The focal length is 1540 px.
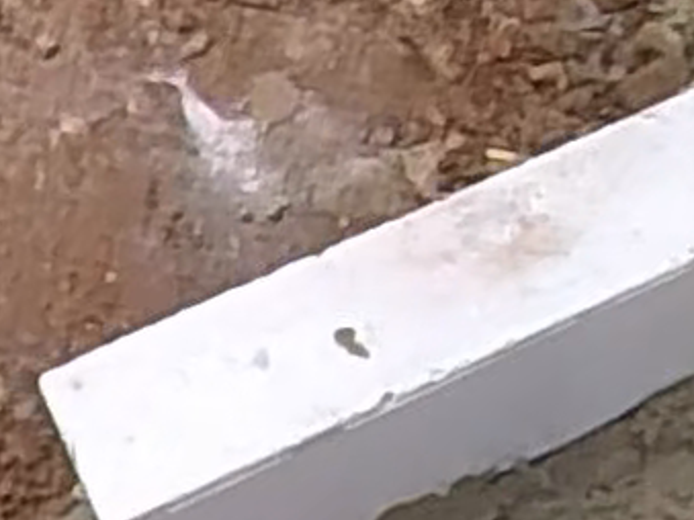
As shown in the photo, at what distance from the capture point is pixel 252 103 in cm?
119.2

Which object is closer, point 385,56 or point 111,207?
point 111,207

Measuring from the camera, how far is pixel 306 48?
124.4cm

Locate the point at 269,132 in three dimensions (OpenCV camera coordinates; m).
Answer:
(-0.060, -0.098, 1.181)

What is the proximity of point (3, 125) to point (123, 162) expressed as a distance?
9.7 cm

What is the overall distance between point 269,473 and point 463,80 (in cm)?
52.2

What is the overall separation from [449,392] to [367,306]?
65 millimetres

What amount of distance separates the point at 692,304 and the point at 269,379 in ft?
0.838

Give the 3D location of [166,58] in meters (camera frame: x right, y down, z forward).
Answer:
(-0.143, -0.160, 1.221)

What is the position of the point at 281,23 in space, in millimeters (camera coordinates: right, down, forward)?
(-54, -193, 1265)

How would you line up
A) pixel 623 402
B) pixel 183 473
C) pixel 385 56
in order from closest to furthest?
pixel 183 473 → pixel 623 402 → pixel 385 56

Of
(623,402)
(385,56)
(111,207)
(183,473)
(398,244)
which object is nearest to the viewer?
(183,473)

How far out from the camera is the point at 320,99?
1209mm

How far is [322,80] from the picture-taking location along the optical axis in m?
1.224

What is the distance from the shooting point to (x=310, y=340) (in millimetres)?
831

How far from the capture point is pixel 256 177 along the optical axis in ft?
3.796

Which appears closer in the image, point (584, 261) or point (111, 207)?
point (584, 261)

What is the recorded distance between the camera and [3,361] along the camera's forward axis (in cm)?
108.8

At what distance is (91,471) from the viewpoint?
0.795 meters

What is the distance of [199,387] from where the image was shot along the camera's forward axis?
820 mm

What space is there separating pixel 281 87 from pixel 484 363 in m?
0.438

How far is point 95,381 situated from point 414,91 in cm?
48.8
